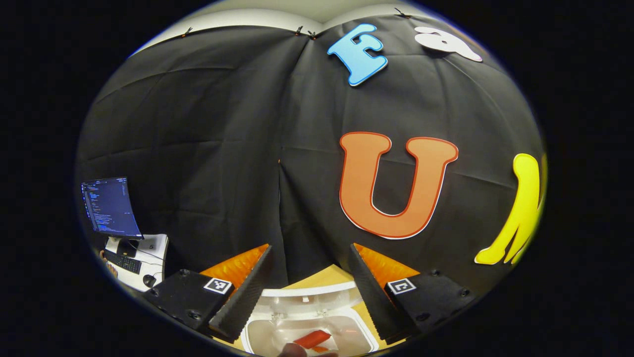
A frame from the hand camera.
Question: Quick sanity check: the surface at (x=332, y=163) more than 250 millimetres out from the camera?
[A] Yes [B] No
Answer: [A] Yes

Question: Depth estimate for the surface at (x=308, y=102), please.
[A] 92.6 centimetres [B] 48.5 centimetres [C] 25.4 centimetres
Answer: [B] 48.5 centimetres

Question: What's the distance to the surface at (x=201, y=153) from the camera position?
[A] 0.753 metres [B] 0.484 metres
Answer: [B] 0.484 metres

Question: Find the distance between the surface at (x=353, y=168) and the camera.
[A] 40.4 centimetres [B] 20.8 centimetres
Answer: [A] 40.4 centimetres

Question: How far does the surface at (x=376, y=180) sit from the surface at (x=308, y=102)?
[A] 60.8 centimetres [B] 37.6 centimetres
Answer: [B] 37.6 centimetres

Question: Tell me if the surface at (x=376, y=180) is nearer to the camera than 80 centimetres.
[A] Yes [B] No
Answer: [A] Yes

